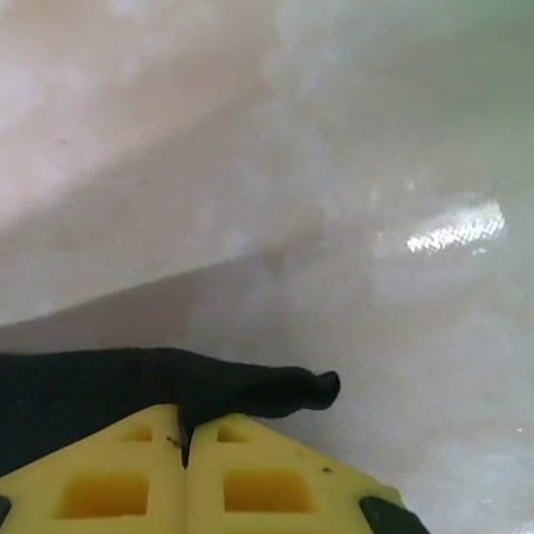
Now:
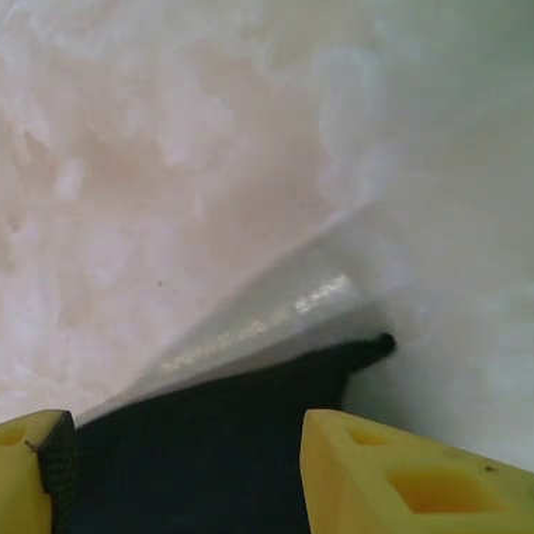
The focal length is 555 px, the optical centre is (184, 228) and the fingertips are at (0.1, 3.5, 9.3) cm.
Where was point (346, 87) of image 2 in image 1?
out of view
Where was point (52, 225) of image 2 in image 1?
out of view
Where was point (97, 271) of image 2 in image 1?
out of view
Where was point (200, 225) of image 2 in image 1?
[127, 85]
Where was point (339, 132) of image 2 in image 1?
[298, 21]
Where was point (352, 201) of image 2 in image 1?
[292, 92]
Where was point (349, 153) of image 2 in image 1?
[302, 44]
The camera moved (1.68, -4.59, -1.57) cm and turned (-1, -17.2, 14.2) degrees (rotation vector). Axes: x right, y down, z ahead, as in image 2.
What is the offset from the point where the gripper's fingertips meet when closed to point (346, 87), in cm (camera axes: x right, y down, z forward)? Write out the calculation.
Same point in image 1: out of view, so can't triangulate
Depth by eye ~ 15.2 cm
Right of the camera = (x - centre x) * depth / focal length = (346 - 184) * 15.2 / 555 = 4.4 cm
Down from the camera = (y - centre y) * depth / focal length = (87 - 228) * 15.2 / 555 = -3.9 cm
From the fingertips = (right, down, depth) - fingertips = (4.4, -3.9, 15.2) - (0.1, 3.5, 9.3) = (4.3, -7.4, 5.9) cm
Would the fingertips close on that exact spot? no
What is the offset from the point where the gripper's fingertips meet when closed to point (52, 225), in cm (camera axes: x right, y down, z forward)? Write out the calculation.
Same point in image 1: out of view, so can't triangulate
Depth by eye ~ 21.3 cm
Right of the camera = (x - centre x) * depth / focal length = (52 - 184) * 21.3 / 555 = -5.1 cm
Down from the camera = (y - centre y) * depth / focal length = (225 - 228) * 21.3 / 555 = -0.1 cm
From the fingertips = (right, down, depth) - fingertips = (-5.1, -0.1, 21.3) - (0.1, 3.5, 9.3) = (-5.2, -3.6, 12.0) cm
Would the fingertips close on that exact spot? no
